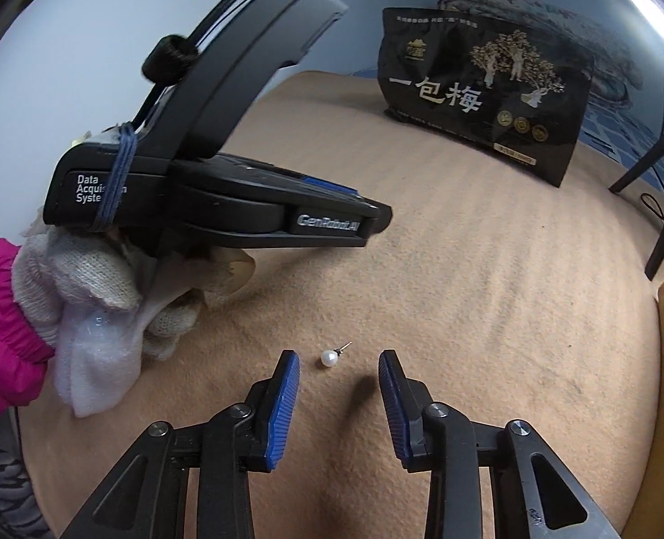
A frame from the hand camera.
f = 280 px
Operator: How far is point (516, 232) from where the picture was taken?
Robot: About 17.1 cm.
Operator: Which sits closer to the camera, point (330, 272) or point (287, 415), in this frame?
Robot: Point (287, 415).
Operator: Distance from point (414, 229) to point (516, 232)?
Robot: About 7.9 cm.
